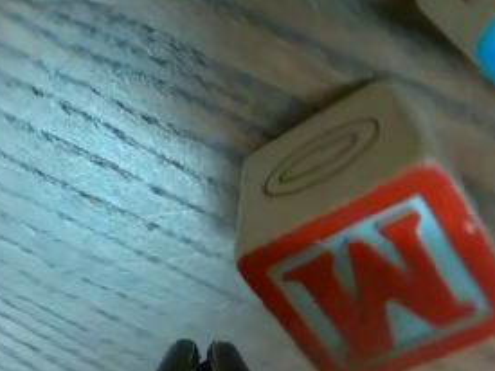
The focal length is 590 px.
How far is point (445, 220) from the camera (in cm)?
7.3
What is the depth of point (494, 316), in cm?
7.9
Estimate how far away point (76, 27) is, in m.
0.099
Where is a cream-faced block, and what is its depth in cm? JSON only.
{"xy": [371, 269], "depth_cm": 7.8}
